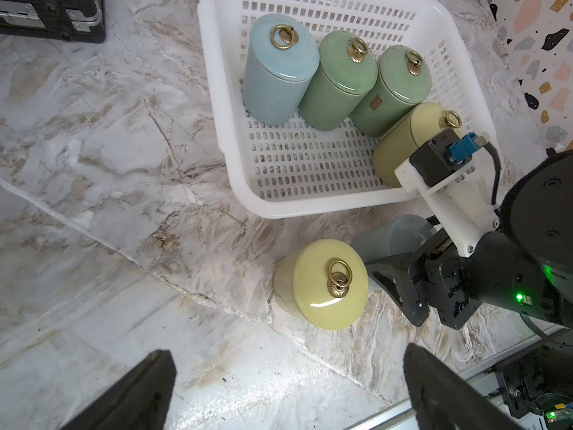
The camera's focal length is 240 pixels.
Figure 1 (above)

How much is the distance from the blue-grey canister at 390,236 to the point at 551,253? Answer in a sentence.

Measured point to point, the blue-grey canister at 390,236 and the point at 551,253 are 148 mm apart.

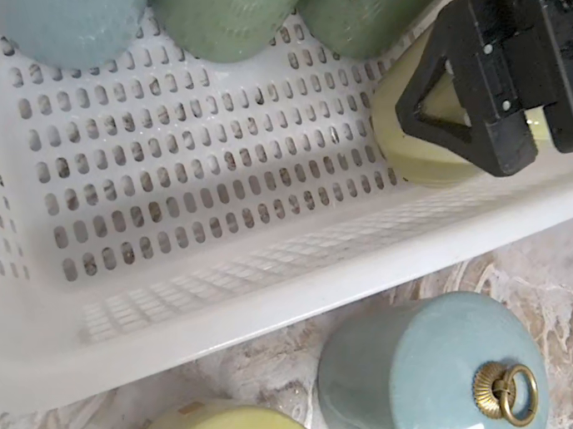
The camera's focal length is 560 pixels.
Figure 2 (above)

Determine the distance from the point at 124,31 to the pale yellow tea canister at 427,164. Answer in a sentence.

Between the point at 124,31 and the pale yellow tea canister at 427,164, the distance is 169 mm.

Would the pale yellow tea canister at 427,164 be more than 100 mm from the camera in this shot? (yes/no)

Yes.

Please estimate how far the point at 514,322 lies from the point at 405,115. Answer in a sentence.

The actual distance between the point at 514,322 and the point at 405,115 is close to 103 mm.

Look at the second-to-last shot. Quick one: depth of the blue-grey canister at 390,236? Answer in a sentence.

The blue-grey canister at 390,236 is at a depth of 255 mm.

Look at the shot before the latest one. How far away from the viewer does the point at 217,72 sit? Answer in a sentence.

In camera coordinates, the point at 217,72 has a depth of 222 mm.

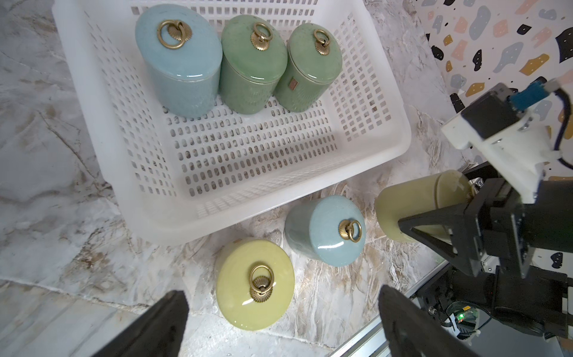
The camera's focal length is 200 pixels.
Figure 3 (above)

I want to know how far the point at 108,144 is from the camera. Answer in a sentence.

The image puts the point at 108,144 at a depth of 155 mm.

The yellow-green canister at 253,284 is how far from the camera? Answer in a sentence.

The range from the camera to the yellow-green canister at 253,284 is 183 mm.

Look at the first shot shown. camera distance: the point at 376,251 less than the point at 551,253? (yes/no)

No.

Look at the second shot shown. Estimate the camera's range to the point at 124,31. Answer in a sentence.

The point at 124,31 appears at a camera distance of 271 mm.

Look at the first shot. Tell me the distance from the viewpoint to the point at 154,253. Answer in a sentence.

The point at 154,253 lies at roughly 265 mm from the camera.

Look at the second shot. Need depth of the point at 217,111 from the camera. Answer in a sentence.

The estimated depth of the point at 217,111 from the camera is 314 mm.

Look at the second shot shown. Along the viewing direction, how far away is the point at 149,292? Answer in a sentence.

The estimated depth of the point at 149,292 from the camera is 271 mm.

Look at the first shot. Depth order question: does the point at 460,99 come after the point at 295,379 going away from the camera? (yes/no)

Yes.

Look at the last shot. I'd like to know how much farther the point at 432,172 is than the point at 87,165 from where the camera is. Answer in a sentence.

Behind the point at 87,165, at a greater camera distance, sits the point at 432,172, by 214 mm.

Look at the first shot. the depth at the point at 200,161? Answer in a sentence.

From the lens, the point at 200,161 is about 304 mm away.

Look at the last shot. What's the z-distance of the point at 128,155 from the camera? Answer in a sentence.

In camera coordinates, the point at 128,155 has a depth of 166 mm.

